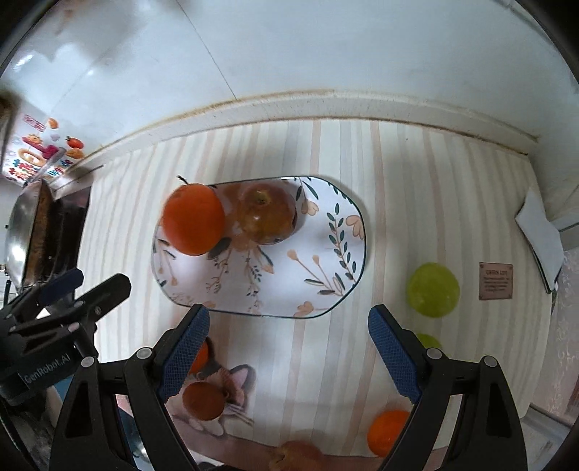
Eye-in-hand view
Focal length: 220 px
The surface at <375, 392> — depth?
8.3 inches
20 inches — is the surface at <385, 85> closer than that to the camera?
Yes
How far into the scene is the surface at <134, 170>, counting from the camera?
14.5 inches
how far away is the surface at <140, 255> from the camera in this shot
12.5 inches
